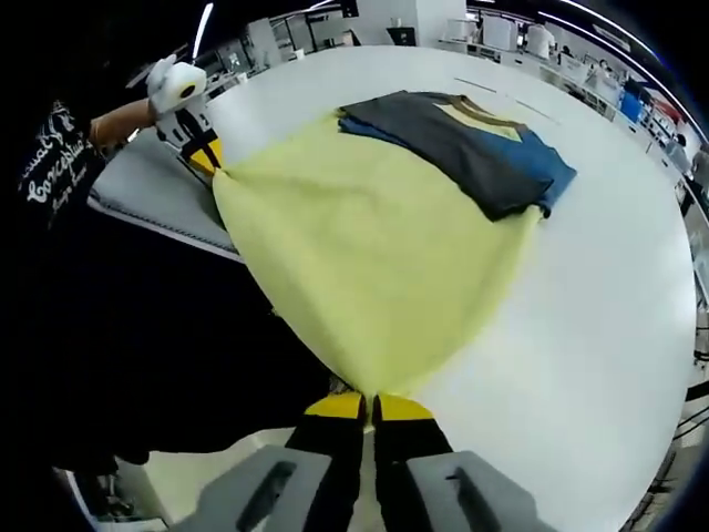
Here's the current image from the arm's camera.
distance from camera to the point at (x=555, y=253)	0.148m
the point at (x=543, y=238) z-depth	0.155m
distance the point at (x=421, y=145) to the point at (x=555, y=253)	0.178m
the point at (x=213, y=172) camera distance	0.235m
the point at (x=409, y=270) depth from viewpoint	0.146m
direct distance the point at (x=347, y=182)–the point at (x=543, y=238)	0.177m
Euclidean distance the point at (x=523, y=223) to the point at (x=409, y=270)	0.115m
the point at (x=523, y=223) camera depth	0.160m
